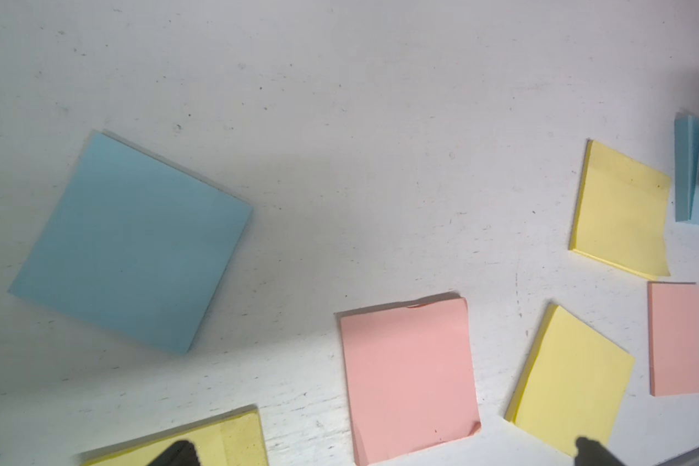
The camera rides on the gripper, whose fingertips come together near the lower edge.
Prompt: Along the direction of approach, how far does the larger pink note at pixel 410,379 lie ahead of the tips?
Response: 94 mm

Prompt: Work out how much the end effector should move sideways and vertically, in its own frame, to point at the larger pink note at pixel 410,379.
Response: 9 mm to the right, 68 mm down

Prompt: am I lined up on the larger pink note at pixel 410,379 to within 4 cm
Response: No

